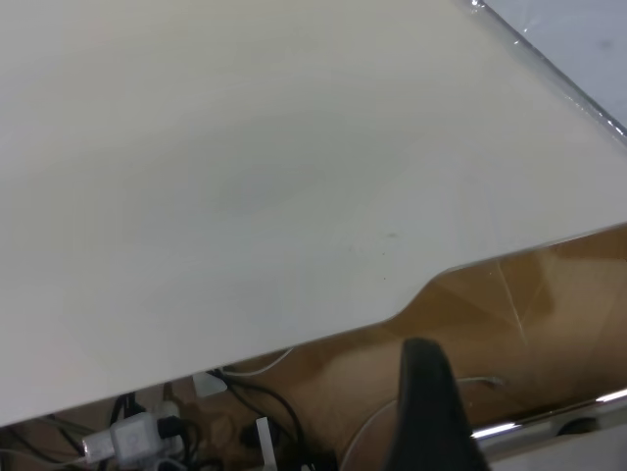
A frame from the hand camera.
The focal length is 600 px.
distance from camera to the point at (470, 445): 3.4 inches
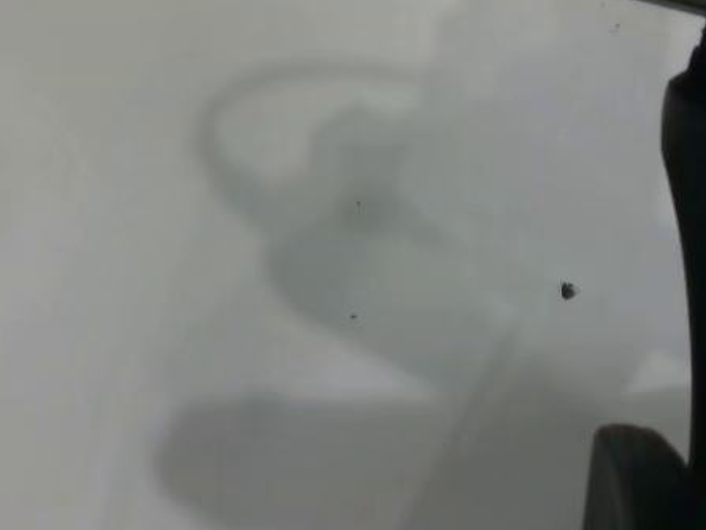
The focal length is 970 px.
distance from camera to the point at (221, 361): 9.9 inches
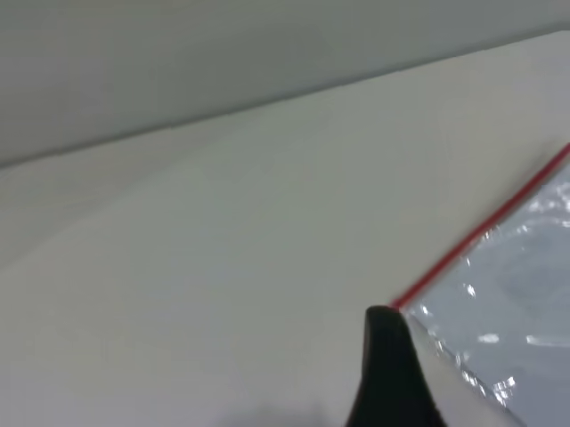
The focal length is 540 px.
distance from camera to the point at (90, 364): 25.3 inches
